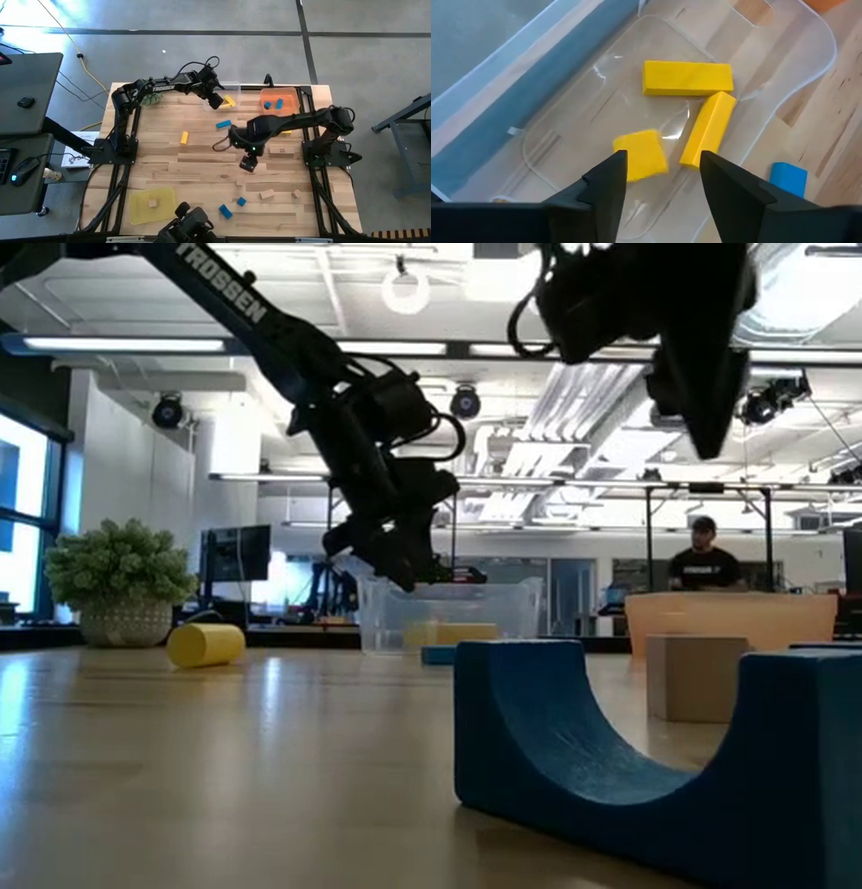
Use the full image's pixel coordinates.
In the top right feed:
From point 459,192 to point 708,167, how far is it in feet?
0.571

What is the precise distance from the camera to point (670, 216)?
17.6 cm

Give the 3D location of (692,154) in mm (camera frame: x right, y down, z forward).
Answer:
(33, 22, 159)

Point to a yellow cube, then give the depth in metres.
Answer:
[641, 156], 0.145 metres

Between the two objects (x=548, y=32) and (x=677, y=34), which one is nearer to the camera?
(x=548, y=32)

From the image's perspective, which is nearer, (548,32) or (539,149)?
(548,32)

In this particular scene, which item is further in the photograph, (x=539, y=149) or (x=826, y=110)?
(x=826, y=110)

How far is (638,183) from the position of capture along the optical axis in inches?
6.93

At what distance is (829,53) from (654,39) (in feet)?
0.629

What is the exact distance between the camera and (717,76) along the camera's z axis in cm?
18.1

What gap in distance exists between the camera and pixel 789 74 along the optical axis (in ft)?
0.717

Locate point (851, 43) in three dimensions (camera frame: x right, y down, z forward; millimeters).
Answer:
(225, -88, 238)

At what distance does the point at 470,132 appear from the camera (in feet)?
0.375

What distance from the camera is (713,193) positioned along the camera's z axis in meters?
0.091

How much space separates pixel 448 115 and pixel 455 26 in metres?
0.134

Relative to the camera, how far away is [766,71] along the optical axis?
0.215 m

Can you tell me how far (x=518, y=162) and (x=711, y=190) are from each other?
0.145m

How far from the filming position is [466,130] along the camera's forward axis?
0.108 m
